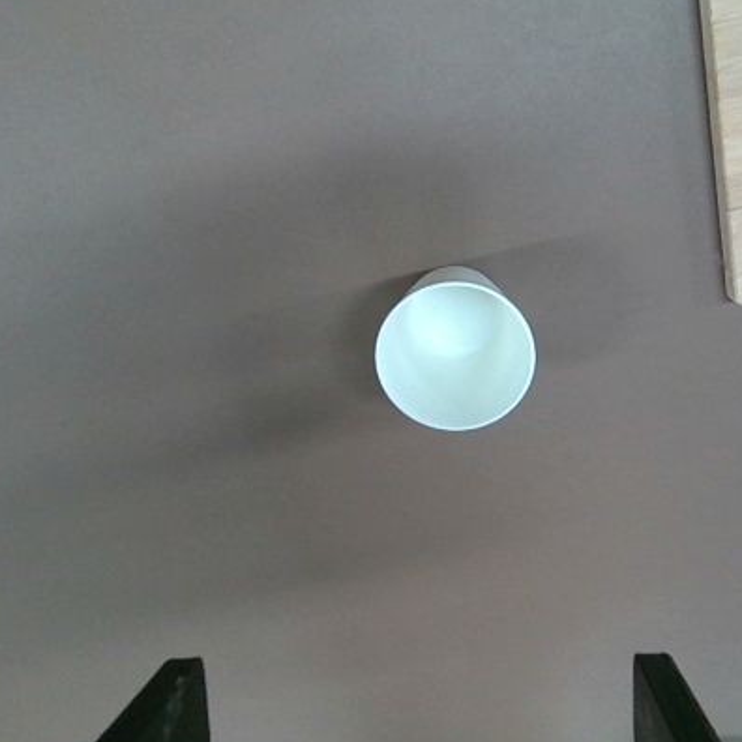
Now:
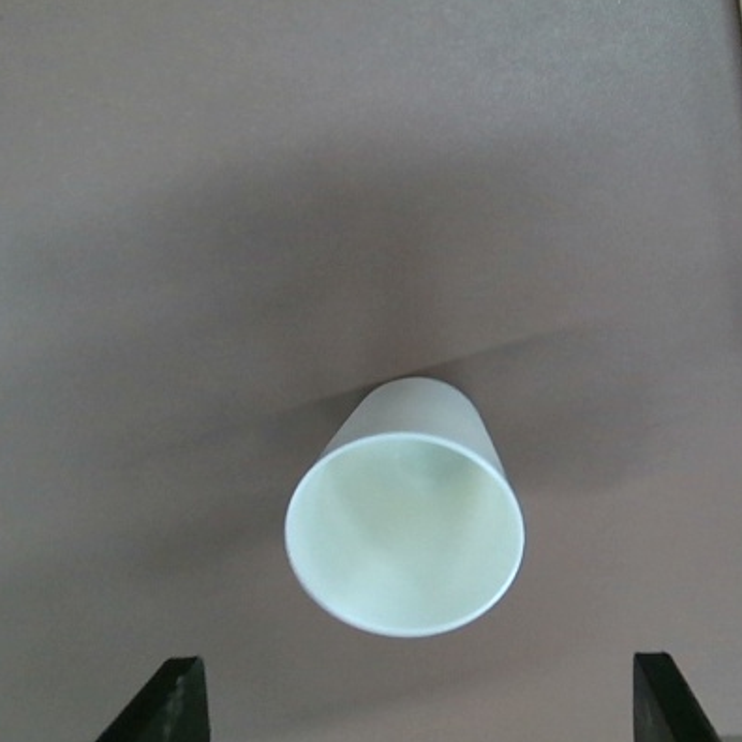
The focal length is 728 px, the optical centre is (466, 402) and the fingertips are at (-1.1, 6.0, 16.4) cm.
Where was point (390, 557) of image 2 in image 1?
[441, 376]
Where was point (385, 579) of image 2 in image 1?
[436, 390]
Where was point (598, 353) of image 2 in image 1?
[588, 256]
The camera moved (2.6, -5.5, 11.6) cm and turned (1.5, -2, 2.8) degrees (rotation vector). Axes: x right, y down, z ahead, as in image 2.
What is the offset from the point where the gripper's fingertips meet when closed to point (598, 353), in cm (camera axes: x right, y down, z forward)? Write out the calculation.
Same point in image 1: (588, 256)
Lens distortion: small
With the camera's turn undone = (588, 256) rotated by (-1.5, 2, -2.8) degrees = (607, 268)
Shift in y = 268 - 353 = -85 px
Pixels from centre = 268 - 402 = -134 px
Depth = (focal length · move down - pixels from centre · move ahead) / shift = (728 · (-5.5) - (-134) · 11.6) / (-85) = (-4004 - (-1554.4)) / (-85) = -2449.6 / (-85) = 28.8 cm
Right of the camera = (x - centre x) · depth / focal length = (598 - 466) · 28.8 / 728 = 5.2 cm
Down from the camera = (y - centre y) · depth / focal length = (353 - 402) · 28.8 / 728 = -1.9 cm
From the fingertips = (right, down, depth) - fingertips = (5.2, -1.9, 28.8) - (-1.1, 6.0, 16.4) = (6.3, -7.9, 12.4) cm
Would the fingertips close on that exact spot? no
